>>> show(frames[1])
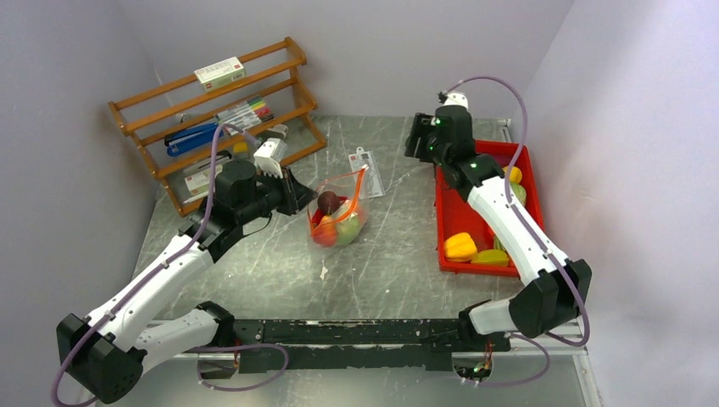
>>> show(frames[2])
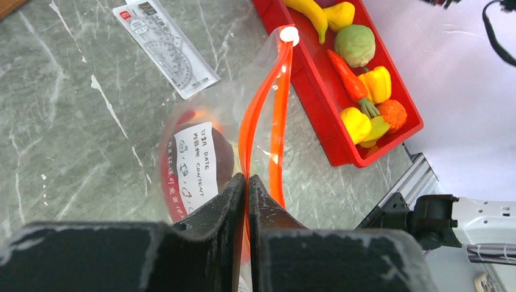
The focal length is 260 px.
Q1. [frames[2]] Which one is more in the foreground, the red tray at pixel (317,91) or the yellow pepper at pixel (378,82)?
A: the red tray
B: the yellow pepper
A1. A

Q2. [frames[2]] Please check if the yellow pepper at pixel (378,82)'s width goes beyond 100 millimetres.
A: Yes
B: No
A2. B

